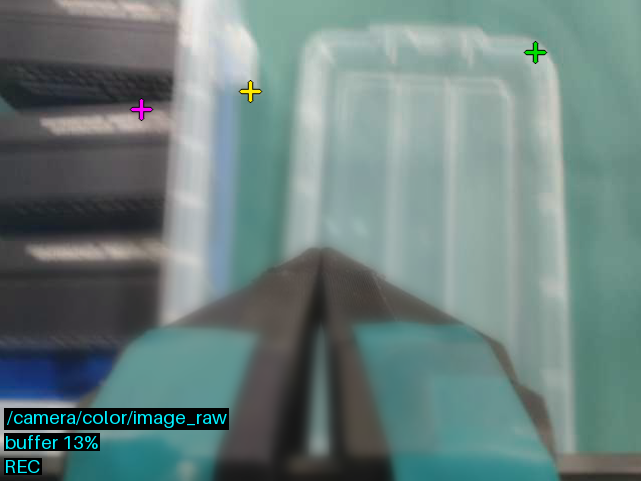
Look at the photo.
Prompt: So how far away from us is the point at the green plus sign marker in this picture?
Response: 51.7 centimetres.

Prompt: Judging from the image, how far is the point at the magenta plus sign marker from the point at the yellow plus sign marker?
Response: 15.0 centimetres.

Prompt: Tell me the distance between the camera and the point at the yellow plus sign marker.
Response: 52.2 centimetres.

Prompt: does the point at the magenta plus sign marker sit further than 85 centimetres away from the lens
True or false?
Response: False.

